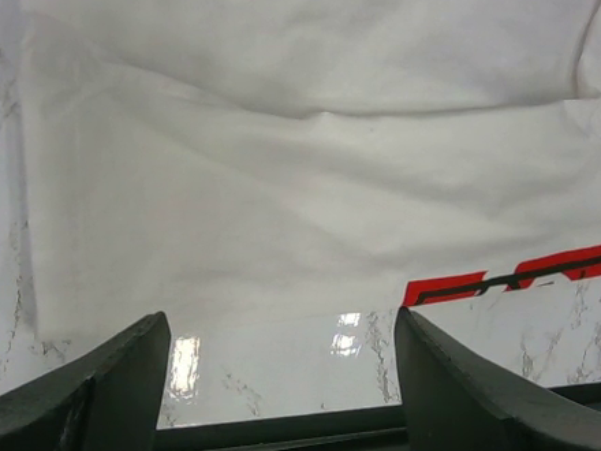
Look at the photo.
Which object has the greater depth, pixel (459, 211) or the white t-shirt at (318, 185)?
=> pixel (459, 211)
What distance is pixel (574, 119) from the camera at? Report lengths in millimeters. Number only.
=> 407
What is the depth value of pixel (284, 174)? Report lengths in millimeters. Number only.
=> 311
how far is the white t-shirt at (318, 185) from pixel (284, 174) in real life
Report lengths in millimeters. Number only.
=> 24
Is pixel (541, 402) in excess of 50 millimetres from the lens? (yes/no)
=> Yes.
